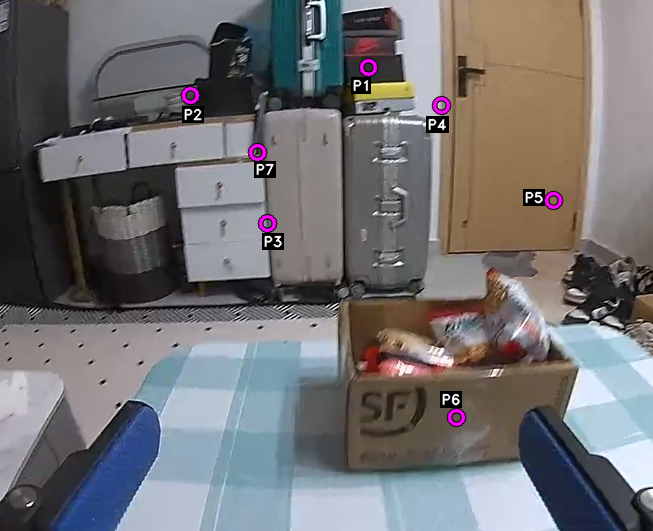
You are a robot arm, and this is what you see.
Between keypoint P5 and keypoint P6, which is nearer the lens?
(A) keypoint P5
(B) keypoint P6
(B)
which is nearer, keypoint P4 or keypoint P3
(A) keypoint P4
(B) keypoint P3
(B)
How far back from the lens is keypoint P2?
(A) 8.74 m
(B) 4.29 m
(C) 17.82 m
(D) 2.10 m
(D)
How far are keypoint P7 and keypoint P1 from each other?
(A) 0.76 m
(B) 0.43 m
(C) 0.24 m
(A)
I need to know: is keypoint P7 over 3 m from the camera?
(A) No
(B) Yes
(A)
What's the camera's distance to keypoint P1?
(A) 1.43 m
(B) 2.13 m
(B)
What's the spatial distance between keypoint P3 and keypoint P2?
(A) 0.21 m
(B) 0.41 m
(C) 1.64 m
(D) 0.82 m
(D)
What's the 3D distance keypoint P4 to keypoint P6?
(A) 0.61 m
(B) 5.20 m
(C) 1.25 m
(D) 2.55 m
(D)
